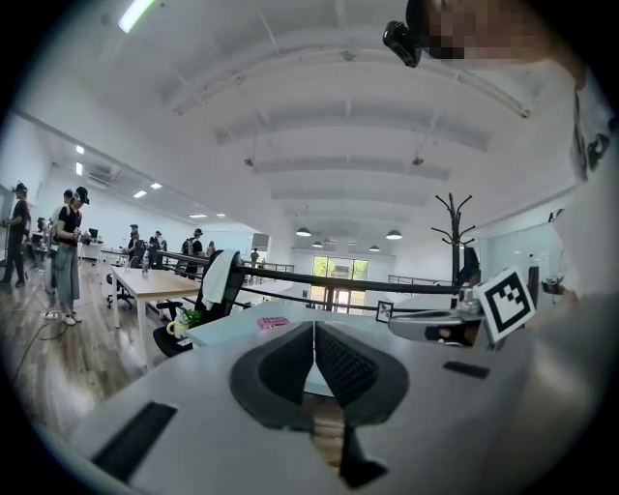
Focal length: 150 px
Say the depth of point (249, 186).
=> 13.2 feet
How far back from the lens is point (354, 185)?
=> 13.4 feet
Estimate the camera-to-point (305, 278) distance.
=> 4.3 feet
